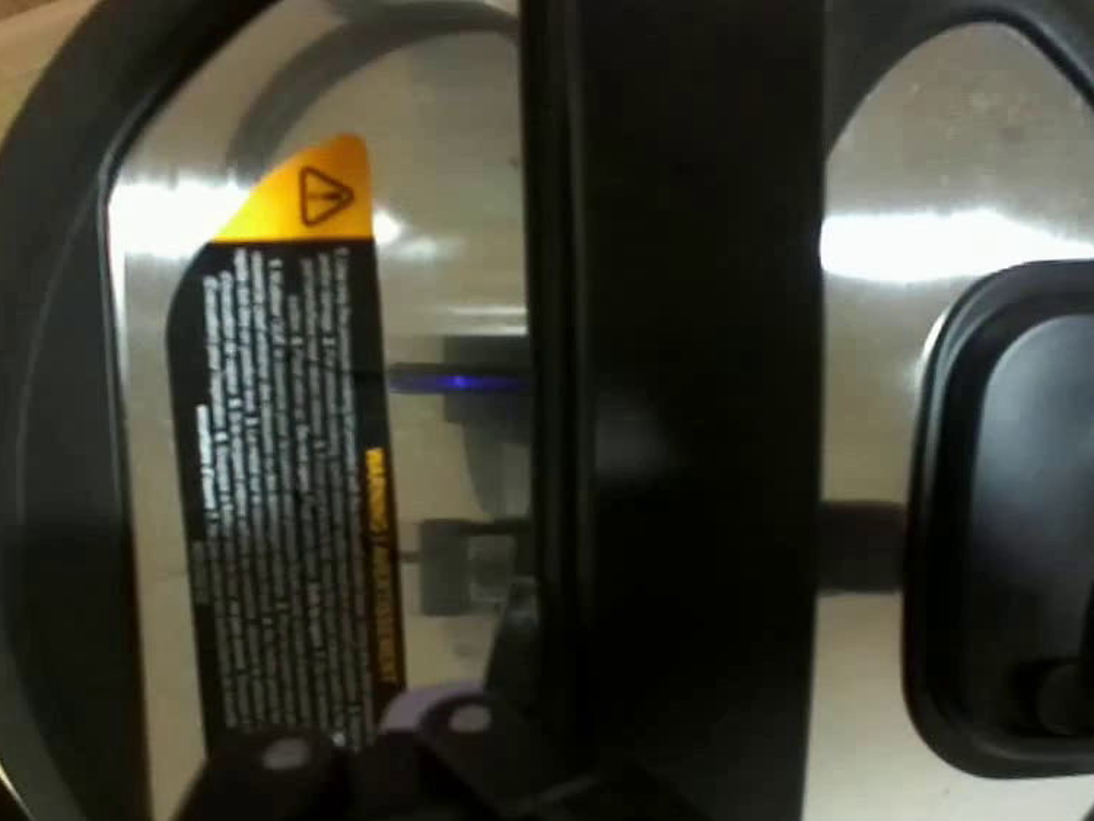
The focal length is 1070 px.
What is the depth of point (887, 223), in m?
0.18
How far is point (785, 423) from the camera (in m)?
0.14
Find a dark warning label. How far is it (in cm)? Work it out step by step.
Location: (276, 315)
Edge pixels: (179, 454), (387, 438)
Size in pixels = sqrt((387 - 179)^2 + (454 - 438)^2) = 209 px
True size ≈ 3.4 cm
Distance = focal length * true size / size in pixels = 1070 * 3.4 / 209 = 17.4 cm
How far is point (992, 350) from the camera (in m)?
0.18
